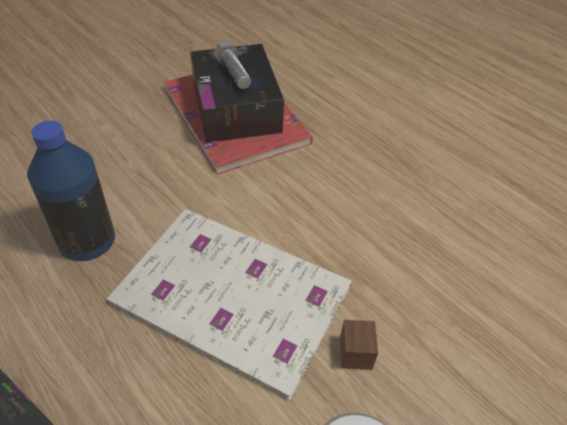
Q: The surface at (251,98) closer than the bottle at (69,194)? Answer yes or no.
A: no
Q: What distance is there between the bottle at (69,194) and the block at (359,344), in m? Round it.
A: approx. 0.33 m
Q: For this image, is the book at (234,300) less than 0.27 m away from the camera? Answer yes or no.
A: no
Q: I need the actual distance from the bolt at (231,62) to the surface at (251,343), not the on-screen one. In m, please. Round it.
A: approx. 0.39 m
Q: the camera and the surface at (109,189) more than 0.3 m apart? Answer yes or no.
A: yes
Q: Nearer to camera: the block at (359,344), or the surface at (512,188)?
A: the block at (359,344)
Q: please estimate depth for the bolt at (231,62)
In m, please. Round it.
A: approx. 0.75 m
